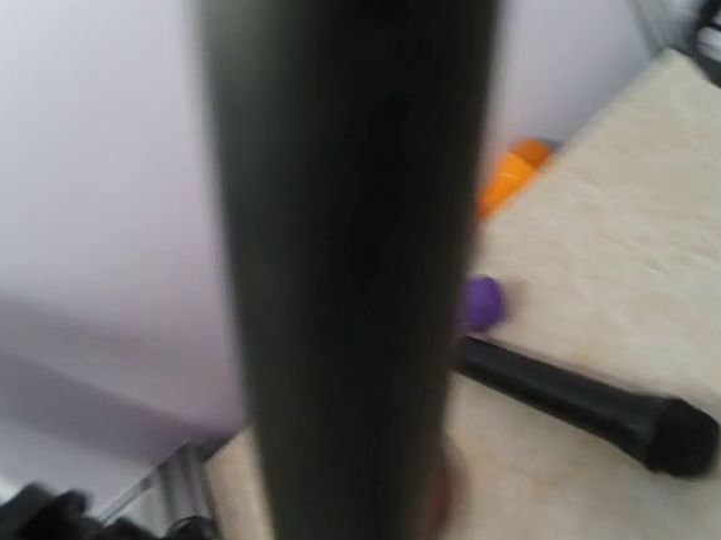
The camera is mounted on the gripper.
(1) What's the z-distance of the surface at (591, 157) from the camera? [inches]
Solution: Around 25.5 inches.
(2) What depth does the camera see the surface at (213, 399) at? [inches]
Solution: Around 27.7 inches.
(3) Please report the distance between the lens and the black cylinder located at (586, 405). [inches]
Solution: Around 16.5 inches.
